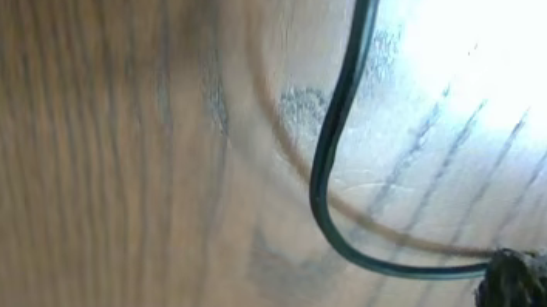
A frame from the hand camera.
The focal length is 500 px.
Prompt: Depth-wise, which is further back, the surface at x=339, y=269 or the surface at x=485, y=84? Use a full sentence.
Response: Of the two, the surface at x=339, y=269 and the surface at x=485, y=84, the farther is the surface at x=339, y=269.

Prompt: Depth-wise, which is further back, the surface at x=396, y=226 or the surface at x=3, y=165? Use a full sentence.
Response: Of the two, the surface at x=396, y=226 and the surface at x=3, y=165, the farther is the surface at x=396, y=226.

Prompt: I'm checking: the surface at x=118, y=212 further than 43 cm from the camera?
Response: No.

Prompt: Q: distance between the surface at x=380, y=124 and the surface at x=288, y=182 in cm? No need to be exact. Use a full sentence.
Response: distance from the surface at x=380, y=124 to the surface at x=288, y=182 is roughly 4 cm

